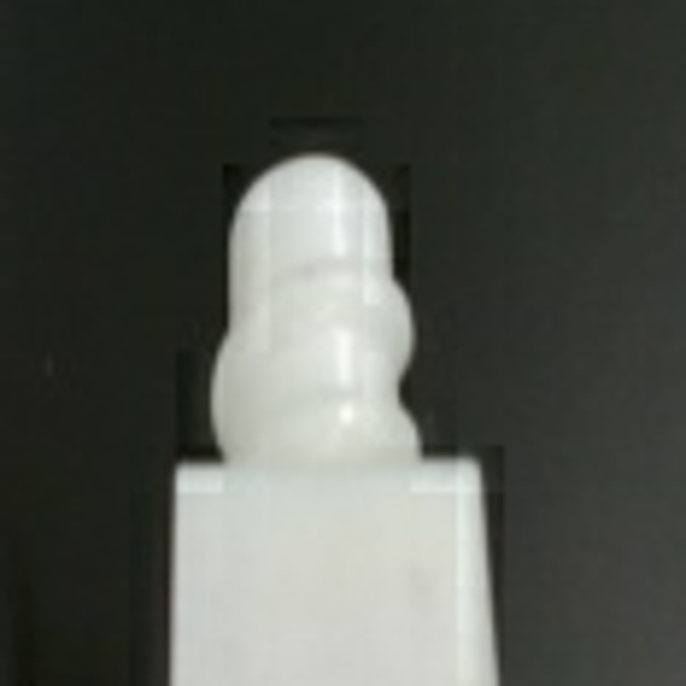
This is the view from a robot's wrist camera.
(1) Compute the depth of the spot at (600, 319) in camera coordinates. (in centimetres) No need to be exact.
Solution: 20 centimetres
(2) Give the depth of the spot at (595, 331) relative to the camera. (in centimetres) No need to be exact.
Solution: 20 centimetres
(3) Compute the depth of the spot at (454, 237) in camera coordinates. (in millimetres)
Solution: 208 millimetres
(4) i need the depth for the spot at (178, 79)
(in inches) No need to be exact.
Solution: 8 inches
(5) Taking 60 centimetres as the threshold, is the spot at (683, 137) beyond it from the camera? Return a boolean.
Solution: false
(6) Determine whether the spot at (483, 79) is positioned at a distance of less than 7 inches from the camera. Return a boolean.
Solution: false
